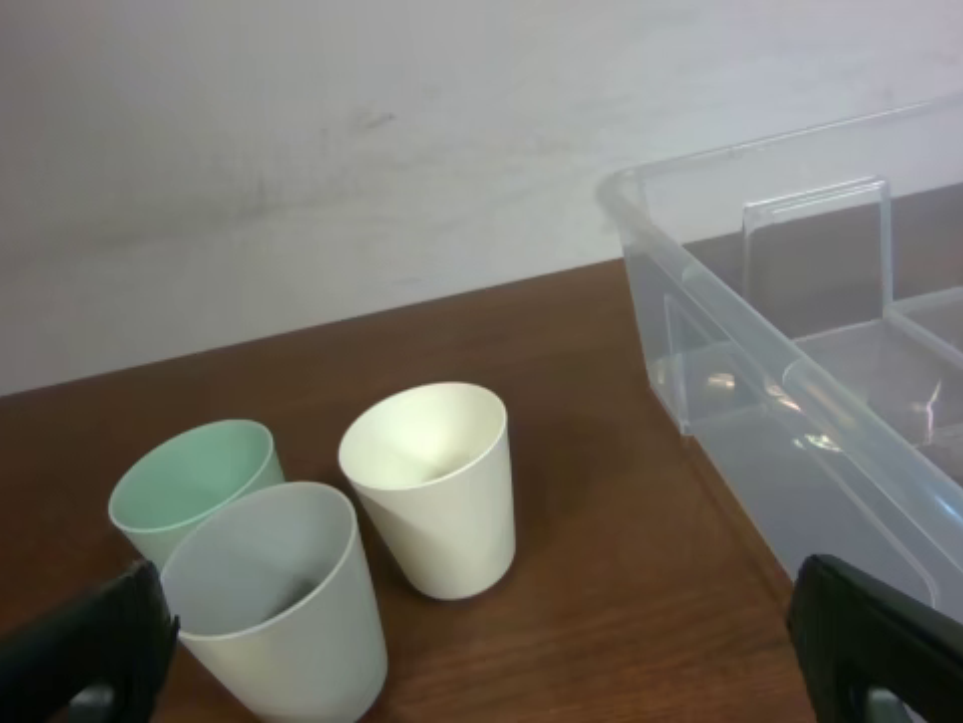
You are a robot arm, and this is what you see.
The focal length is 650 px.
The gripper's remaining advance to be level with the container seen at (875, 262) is 0.329 meters.
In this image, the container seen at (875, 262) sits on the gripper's right.
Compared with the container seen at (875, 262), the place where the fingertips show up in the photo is lower.
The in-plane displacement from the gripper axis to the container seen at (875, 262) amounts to 0.247 meters right and 0.052 meters down.
